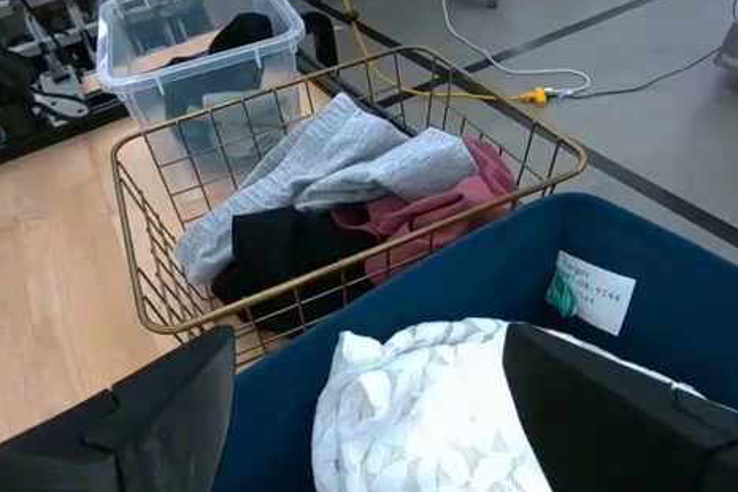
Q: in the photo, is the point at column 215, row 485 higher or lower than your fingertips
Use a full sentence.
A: In the photo, the point at column 215, row 485 appears lower than the fingertips.
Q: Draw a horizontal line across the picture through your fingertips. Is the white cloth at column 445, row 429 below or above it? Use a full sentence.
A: The white cloth at column 445, row 429 appears below the fingertips in the picture.
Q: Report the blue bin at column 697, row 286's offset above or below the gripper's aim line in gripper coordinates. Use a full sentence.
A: The up/down offset of the blue bin at column 697, row 286 from the tool axis, in the tool frame, is 41 mm down.
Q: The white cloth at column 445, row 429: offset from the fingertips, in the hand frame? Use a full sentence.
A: Getting the fingertips onto the white cloth at column 445, row 429 requires moving 44 mm to the right, 92 mm down and 83 mm forward.
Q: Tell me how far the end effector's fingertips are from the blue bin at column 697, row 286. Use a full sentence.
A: The blue bin at column 697, row 286 is located 208 mm from the end effector's fingertips.
